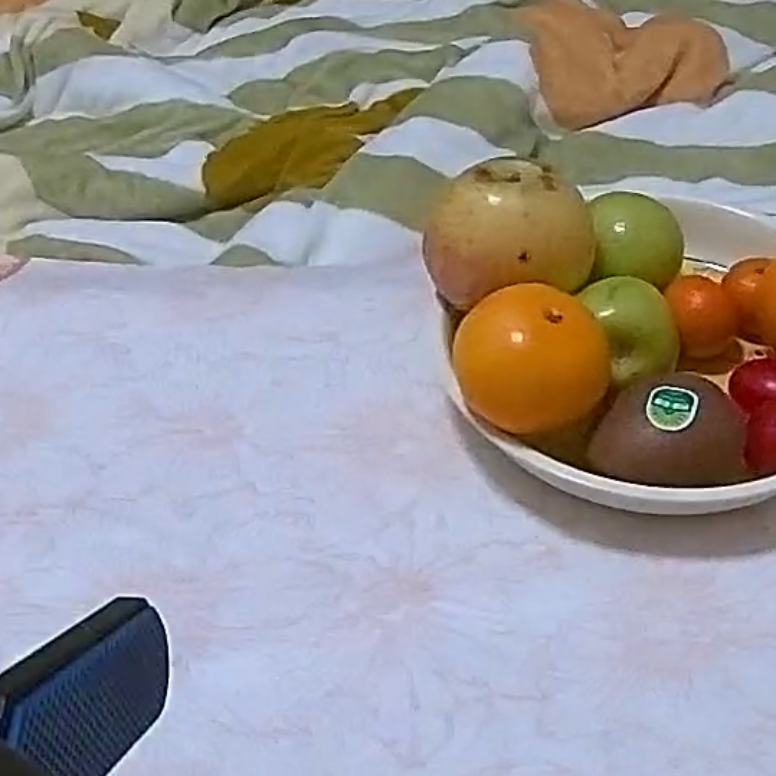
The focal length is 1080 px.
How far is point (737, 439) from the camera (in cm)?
41.2
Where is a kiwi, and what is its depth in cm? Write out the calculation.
Pixel: (665, 434)
Opposite edges: (596, 429), (745, 429)
Size in pixels = 745 - 596 = 149 px
True size ≈ 5.8 cm
Depth = focal length · true size / size in pixels = 1080 · 5.8 / 149 = 42.0 cm
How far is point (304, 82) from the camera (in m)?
1.064
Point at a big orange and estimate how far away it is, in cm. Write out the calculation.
Pixel: (529, 349)
Opposite edges: (459, 386), (602, 329)
Size in pixels = √((602 - 459)² + (386 - 329)²) = 154 px
True size ≈ 5.8 cm
Depth = focal length · true size / size in pixels = 1080 · 5.8 / 154 = 40.7 cm
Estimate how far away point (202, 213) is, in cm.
92.1
